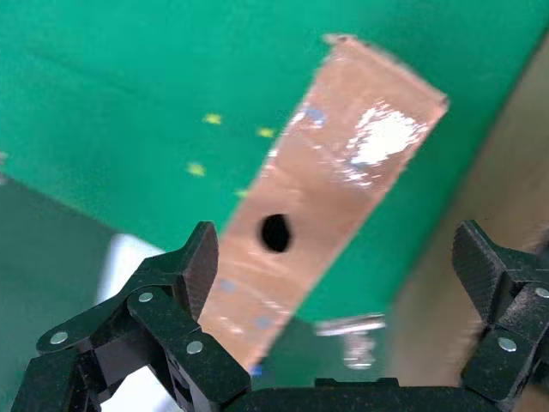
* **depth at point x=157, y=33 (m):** 0.445
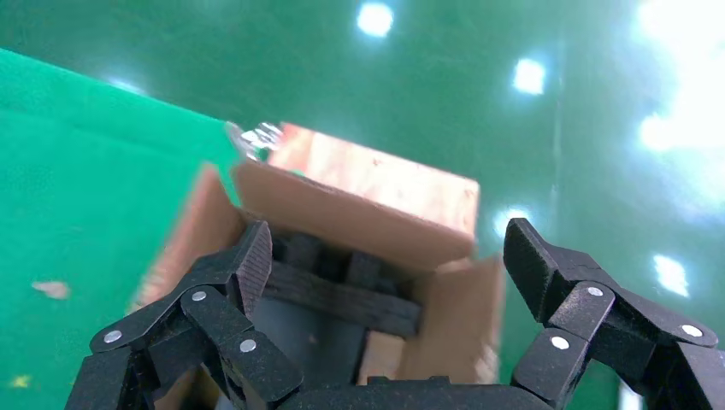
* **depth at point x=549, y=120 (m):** 0.670
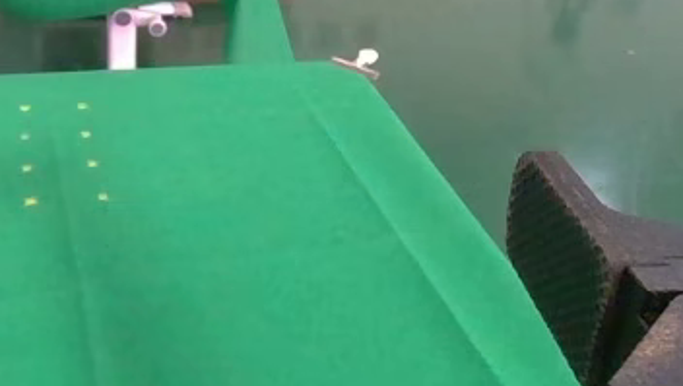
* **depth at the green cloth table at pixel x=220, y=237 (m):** 0.889
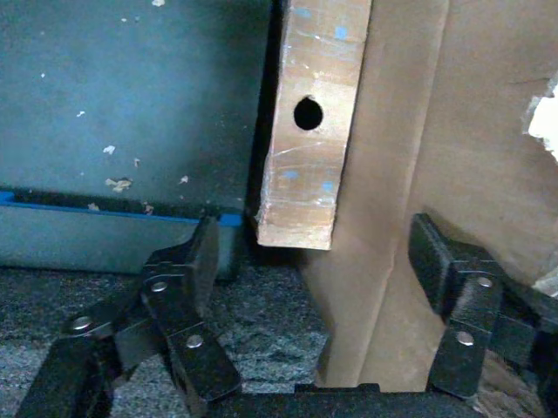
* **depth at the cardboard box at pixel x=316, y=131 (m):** 0.202
